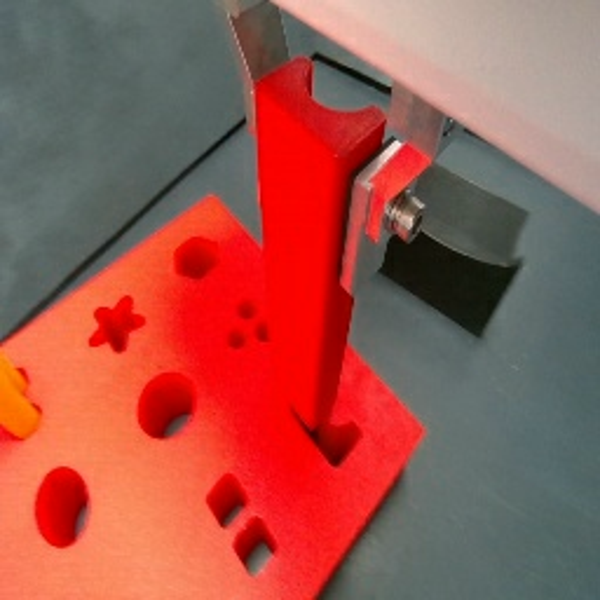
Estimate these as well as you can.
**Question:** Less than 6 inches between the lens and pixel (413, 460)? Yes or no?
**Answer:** no

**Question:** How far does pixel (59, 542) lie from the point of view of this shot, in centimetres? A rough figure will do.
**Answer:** 22 centimetres

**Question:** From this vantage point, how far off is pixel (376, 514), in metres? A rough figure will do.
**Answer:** 0.25 metres

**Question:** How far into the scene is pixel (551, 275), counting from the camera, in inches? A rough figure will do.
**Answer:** 14 inches

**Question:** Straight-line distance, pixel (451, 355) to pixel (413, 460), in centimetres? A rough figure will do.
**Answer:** 8 centimetres

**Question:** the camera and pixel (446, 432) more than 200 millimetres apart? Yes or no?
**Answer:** yes

